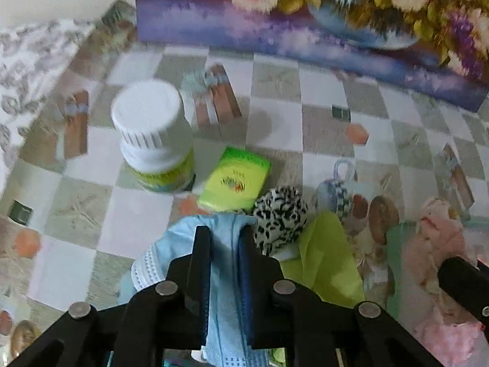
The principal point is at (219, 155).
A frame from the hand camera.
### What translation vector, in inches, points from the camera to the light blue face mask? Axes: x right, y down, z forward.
(0.1, 3.3, 4.1)

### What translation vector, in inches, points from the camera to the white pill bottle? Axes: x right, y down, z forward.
(-1.9, -1.3, 7.1)

